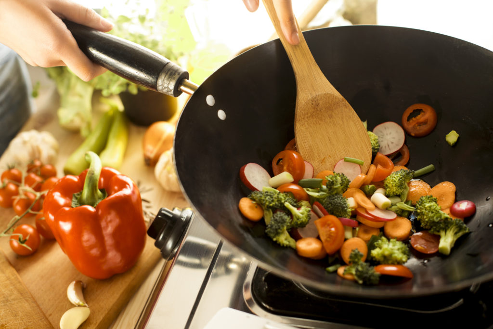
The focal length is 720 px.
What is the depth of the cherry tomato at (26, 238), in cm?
70.8
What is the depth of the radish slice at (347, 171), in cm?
65.7
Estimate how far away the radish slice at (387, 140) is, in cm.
68.1
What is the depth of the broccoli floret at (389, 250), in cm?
58.1
